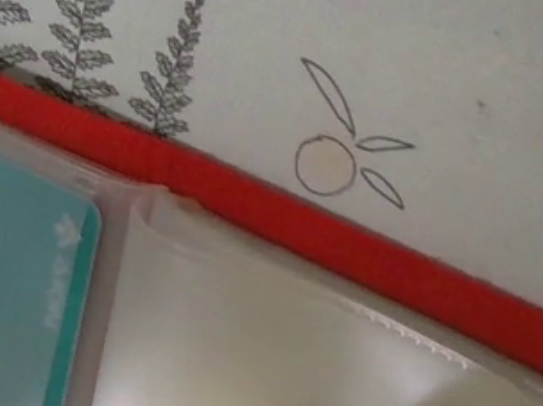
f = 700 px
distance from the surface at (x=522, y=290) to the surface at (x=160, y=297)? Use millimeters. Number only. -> 48
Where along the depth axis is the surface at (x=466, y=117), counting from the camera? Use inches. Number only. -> 3.2
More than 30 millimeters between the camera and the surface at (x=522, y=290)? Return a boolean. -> true
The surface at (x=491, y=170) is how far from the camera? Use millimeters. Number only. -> 81
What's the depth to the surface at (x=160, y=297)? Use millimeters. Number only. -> 98
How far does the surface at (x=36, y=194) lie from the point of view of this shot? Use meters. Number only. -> 0.103
